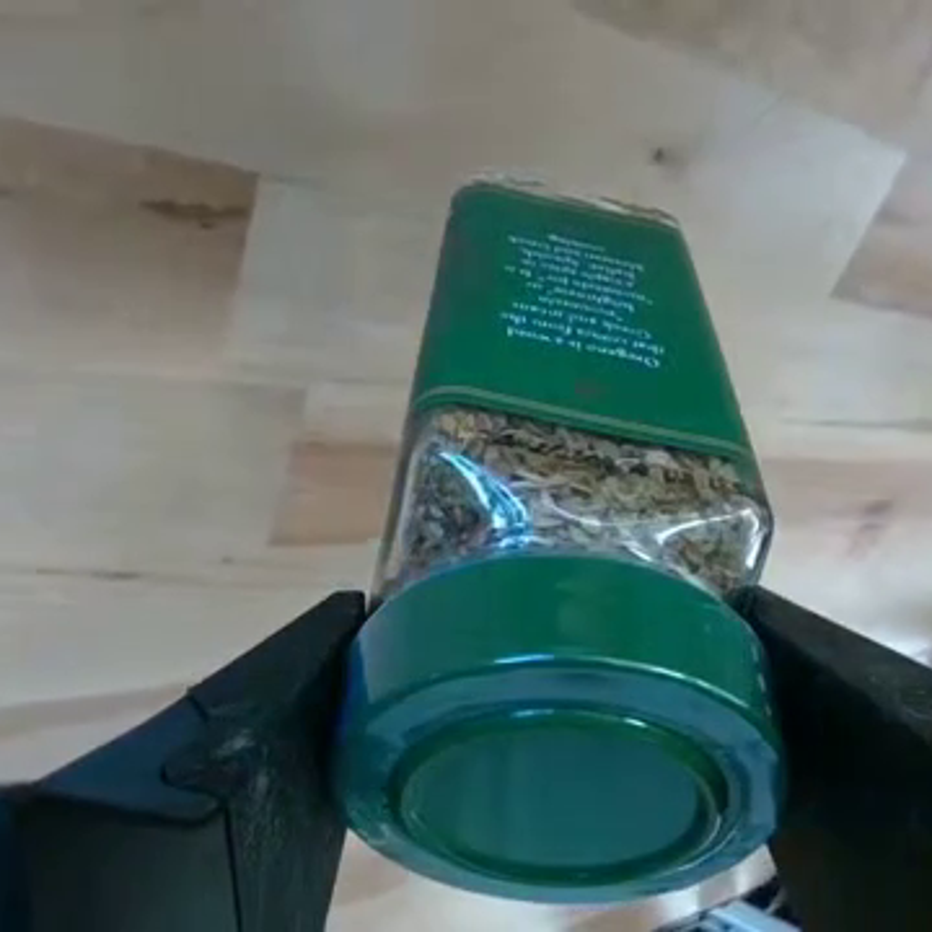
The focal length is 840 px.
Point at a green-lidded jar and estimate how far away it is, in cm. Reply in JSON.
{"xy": [568, 622], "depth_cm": 7.5}
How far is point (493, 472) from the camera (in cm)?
8.9
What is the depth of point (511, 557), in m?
0.080
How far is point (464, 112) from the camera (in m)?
0.164
